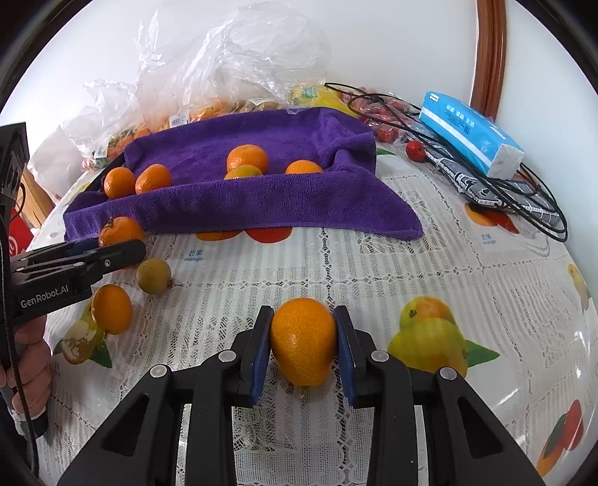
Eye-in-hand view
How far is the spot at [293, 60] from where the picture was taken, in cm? Maybe 24.4 cm.
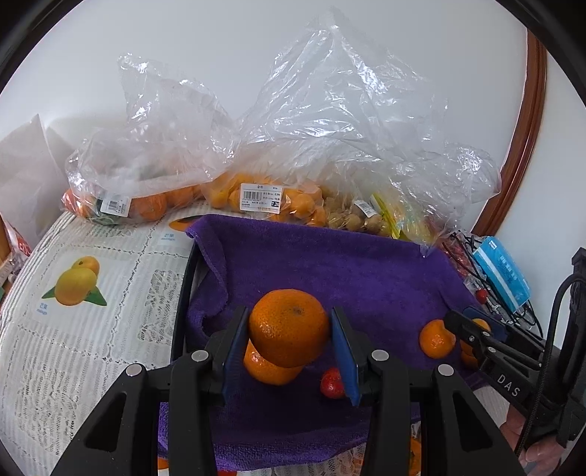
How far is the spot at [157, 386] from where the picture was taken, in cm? Maybe 5.7 cm.
